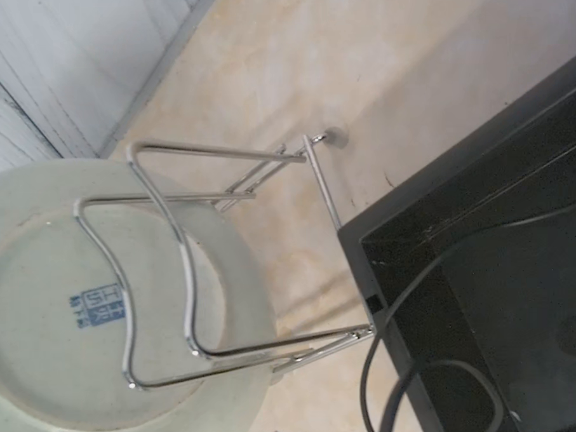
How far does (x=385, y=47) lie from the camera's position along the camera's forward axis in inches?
9.88

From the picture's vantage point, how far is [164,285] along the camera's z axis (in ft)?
0.698

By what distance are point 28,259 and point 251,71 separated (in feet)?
0.576

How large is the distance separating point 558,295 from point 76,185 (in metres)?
0.234

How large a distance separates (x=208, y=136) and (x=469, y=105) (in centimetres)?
19.0

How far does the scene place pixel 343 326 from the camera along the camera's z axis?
267 millimetres

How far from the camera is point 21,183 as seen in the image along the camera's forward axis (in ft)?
0.720

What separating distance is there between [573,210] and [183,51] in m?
0.284

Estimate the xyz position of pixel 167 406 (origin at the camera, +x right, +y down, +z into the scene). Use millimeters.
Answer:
(-53, 82, 195)

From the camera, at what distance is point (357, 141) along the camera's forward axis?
0.859 ft

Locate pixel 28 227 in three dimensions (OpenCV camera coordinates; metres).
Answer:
(-0.111, 0.007, 0.209)

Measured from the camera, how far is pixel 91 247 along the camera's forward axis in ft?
0.690

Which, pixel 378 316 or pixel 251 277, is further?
pixel 251 277

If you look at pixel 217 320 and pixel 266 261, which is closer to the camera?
pixel 217 320

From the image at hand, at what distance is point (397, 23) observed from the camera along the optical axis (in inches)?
9.70

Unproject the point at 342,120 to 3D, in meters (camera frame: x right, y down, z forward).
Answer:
(0.035, -0.053, 0.268)

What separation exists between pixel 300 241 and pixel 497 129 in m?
0.164

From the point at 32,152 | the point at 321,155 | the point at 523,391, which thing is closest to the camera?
the point at 523,391

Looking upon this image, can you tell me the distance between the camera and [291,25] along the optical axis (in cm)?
29.0

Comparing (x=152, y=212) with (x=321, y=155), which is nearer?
(x=152, y=212)

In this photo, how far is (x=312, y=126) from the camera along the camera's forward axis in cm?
28.2

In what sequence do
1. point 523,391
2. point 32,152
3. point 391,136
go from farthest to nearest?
point 32,152 > point 391,136 > point 523,391

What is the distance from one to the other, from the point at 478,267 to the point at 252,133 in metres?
0.175
